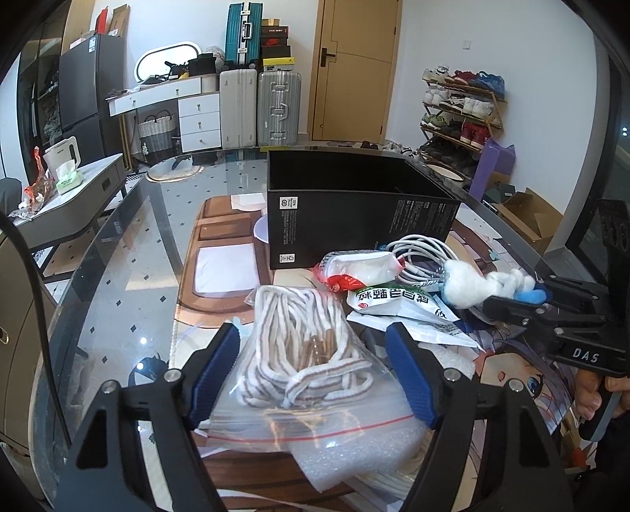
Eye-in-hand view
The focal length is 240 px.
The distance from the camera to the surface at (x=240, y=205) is 29.3 cm.
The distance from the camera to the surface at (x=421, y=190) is 24.7 cm.
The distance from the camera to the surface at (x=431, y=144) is 164.7 cm.
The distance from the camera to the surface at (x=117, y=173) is 85.4 cm.
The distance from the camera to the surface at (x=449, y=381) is 6.5 cm.
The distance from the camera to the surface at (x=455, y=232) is 29.6 cm.
